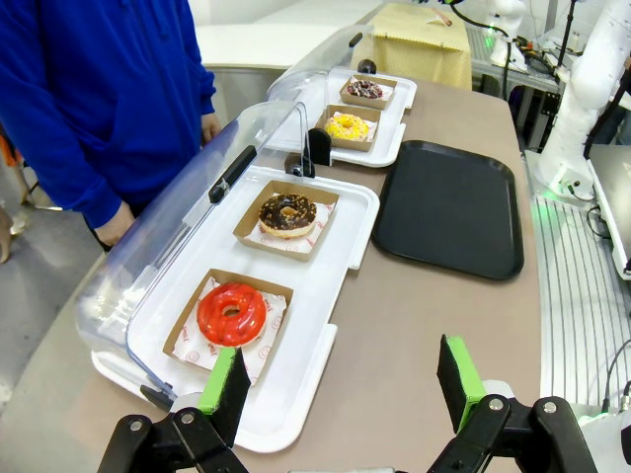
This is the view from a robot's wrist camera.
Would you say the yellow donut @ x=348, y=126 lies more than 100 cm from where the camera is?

nope

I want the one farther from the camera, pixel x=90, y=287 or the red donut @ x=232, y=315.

the red donut @ x=232, y=315

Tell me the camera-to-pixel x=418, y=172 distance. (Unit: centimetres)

approximately 69.9 cm

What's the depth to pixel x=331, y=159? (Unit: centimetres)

approximately 70.8 cm

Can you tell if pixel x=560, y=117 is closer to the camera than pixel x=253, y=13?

yep

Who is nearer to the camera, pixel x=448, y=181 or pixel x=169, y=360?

pixel x=169, y=360

